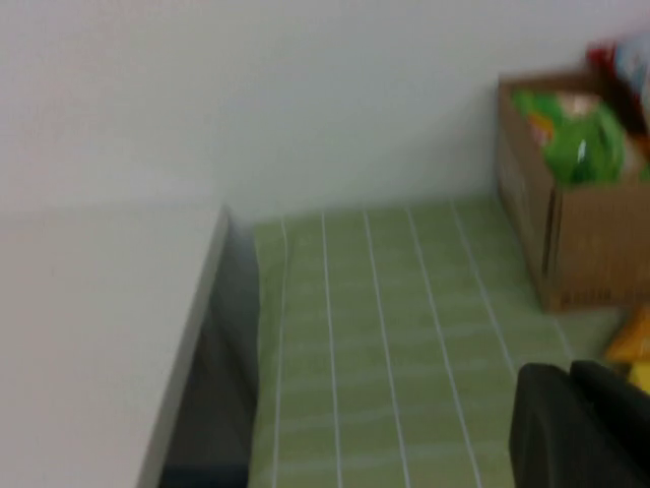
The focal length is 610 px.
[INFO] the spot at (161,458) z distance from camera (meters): 0.48
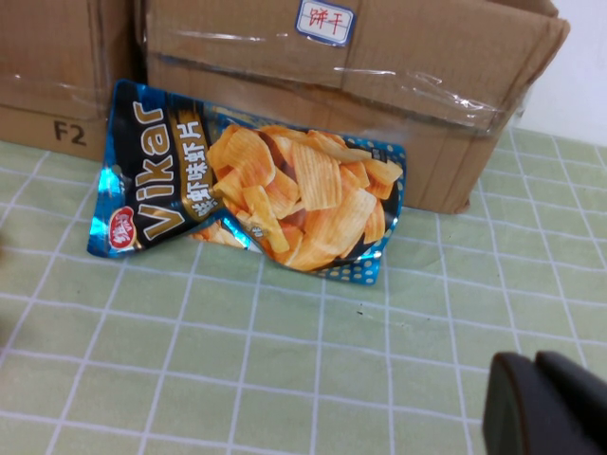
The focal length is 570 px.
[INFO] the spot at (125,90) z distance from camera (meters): 0.44
